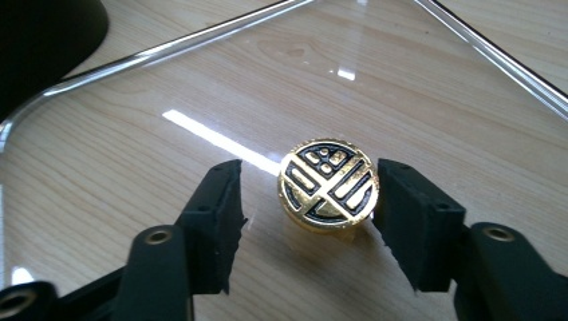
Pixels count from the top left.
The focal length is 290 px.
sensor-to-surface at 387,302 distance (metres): 0.10
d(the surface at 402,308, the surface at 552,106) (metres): 0.12
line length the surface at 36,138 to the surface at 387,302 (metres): 0.17
